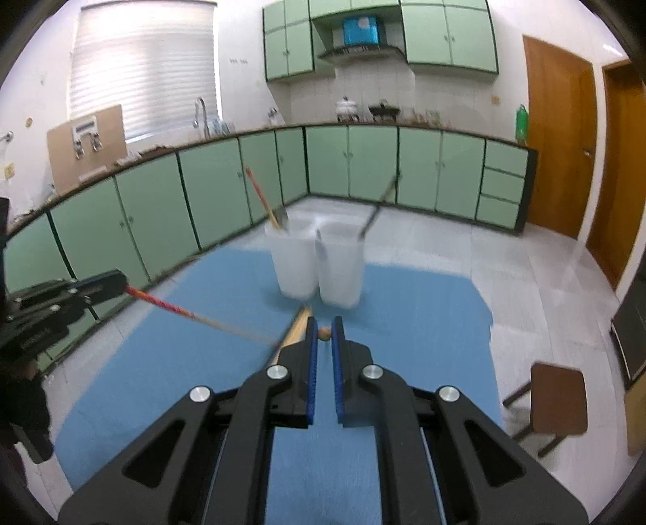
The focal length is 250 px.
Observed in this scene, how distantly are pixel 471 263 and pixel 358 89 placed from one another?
2095 mm

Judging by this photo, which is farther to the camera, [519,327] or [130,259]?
[130,259]

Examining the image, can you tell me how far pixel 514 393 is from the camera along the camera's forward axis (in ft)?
1.987

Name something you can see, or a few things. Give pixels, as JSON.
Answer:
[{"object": "red-tipped chopstick", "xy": [162, 302]}]

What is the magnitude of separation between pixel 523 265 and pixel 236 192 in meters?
2.115

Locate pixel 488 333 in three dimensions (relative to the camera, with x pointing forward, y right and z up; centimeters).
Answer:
(31.9, 26.3, -11.0)

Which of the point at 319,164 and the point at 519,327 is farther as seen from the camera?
the point at 319,164

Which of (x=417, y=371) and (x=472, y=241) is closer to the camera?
(x=417, y=371)

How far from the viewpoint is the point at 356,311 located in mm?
377

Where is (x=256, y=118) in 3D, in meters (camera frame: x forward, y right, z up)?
(2.238, -0.707, 1.540)

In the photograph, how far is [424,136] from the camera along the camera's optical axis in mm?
1670

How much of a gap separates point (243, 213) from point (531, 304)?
6.634 feet

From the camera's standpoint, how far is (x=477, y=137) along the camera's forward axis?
1.442 metres

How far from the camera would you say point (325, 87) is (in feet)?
7.539

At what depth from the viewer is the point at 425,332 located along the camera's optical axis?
0.330m

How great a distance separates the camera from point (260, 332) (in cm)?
34.8

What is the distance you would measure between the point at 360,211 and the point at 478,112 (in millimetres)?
1579

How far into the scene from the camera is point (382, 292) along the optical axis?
0.413 metres
